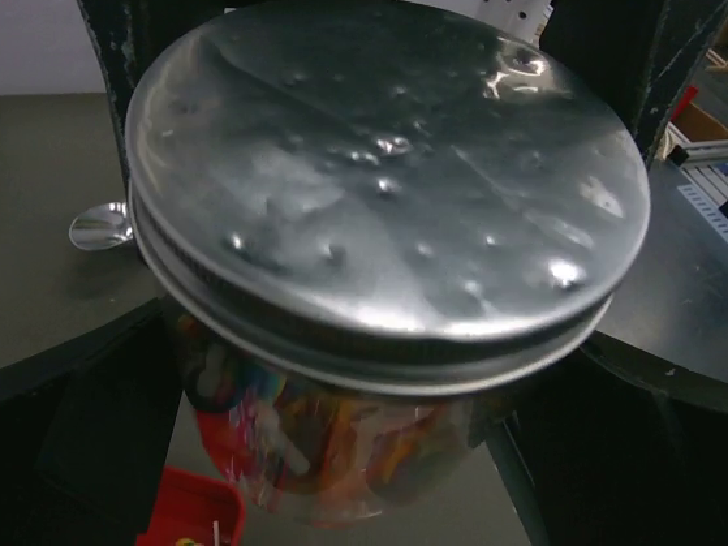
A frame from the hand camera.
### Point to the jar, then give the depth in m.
<388, 180>, 0.07m

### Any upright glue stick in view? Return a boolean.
false

